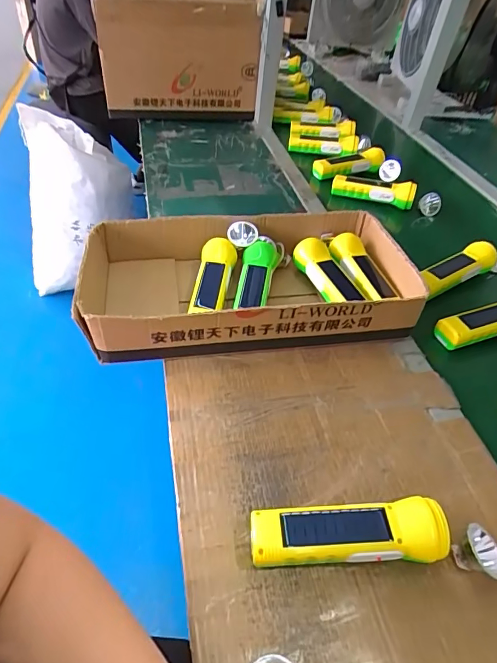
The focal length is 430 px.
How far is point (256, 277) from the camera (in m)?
0.61
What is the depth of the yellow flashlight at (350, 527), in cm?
37.3
